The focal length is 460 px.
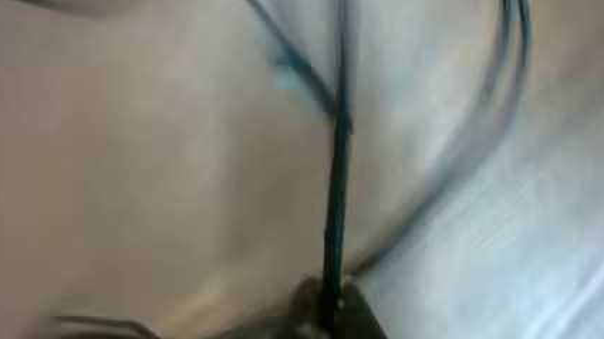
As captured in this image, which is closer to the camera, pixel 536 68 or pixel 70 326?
pixel 536 68

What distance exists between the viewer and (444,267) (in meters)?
0.293

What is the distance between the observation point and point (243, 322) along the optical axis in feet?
1.012

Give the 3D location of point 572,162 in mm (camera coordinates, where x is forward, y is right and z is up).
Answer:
(275, 168, 4)

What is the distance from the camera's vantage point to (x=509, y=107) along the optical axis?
0.271m

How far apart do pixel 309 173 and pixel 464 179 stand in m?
0.096

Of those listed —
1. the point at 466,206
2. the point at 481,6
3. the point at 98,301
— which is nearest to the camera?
the point at 481,6

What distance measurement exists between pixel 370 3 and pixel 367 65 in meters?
0.037

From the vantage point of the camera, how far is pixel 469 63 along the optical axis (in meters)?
0.268

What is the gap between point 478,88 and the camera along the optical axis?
0.271m

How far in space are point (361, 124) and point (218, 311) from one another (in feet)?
0.499

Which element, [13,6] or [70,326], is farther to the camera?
[70,326]

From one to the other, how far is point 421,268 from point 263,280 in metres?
0.101

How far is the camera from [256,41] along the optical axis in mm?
275

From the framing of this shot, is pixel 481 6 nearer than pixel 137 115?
Yes

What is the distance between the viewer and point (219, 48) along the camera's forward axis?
277 mm

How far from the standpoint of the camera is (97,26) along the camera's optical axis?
28.0cm

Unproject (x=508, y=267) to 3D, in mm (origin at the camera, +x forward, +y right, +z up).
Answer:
(290, 132, -63)

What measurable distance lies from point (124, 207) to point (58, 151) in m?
0.053

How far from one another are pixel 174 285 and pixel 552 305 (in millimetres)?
245

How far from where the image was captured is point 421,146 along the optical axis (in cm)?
28.0

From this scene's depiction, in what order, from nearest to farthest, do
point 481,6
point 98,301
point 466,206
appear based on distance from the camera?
1. point 481,6
2. point 466,206
3. point 98,301

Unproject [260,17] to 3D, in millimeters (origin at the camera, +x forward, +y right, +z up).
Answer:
(272, -24, 91)
